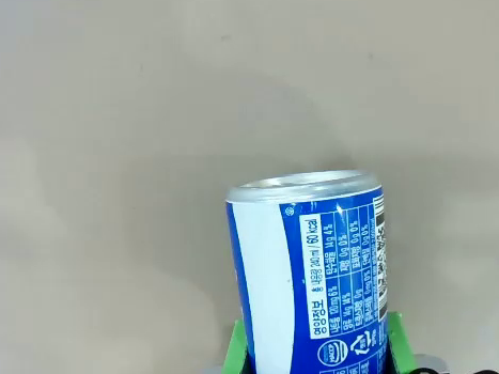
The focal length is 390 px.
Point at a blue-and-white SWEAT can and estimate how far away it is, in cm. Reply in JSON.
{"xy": [307, 232], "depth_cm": 9.6}
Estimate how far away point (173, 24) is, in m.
0.14
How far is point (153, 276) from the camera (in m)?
0.16
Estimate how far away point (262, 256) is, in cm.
10.0
